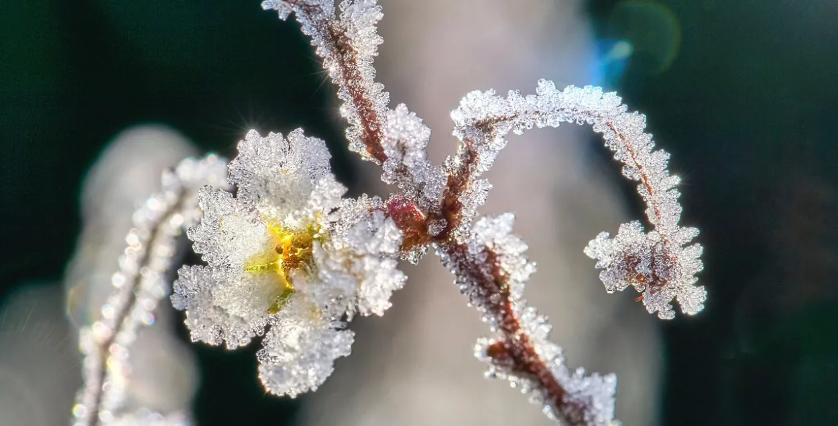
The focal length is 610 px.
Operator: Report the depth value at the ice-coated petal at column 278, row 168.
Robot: Maybe 36 millimeters.
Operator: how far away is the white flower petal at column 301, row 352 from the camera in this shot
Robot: Approximately 32 millimeters.
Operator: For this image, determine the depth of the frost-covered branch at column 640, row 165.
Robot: Depth: 36 millimeters.
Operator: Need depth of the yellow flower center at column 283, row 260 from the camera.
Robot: Approximately 38 millimeters.
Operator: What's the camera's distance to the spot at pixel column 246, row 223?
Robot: Maybe 37 millimeters.
